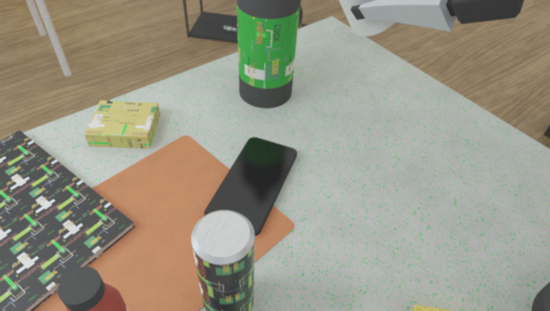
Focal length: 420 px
Which sits in front relative to the camera, the can at <225, 260> or the phone at <254, 181>?
The can.
Which would the camera see as farther away: the surface at <219, 293> or the surface at <318, 138>?
The surface at <318, 138>.
What's the camera depth reading for the surface at <540, 182>? Answer in centimetres.
About 58.7 centimetres.
Please report the distance between the lens and the surface at <523, 35>. Answer in centimetres.
About 217.6 centimetres.
I'm trying to figure out if the surface at <237, 143> or the surface at <427, 22> is closer to the camera. Which?
The surface at <427, 22>.
Can you tell me which is farther away, the box at <123, 124> or the surface at <29, 219>?
The box at <123, 124>.
